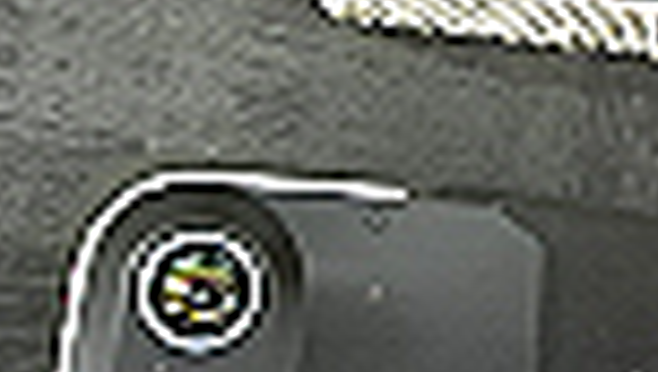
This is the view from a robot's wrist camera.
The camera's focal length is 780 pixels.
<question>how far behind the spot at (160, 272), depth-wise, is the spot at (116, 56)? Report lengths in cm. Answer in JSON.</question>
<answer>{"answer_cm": 26.6}</answer>
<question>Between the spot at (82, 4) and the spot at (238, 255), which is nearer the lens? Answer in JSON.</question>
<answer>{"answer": "spot at (238, 255)"}</answer>
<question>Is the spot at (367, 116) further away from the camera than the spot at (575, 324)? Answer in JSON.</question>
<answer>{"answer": true}</answer>
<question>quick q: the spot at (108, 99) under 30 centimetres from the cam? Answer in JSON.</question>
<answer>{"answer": false}</answer>
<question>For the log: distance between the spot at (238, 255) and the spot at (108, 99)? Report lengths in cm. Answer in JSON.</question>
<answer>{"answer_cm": 30.4}</answer>
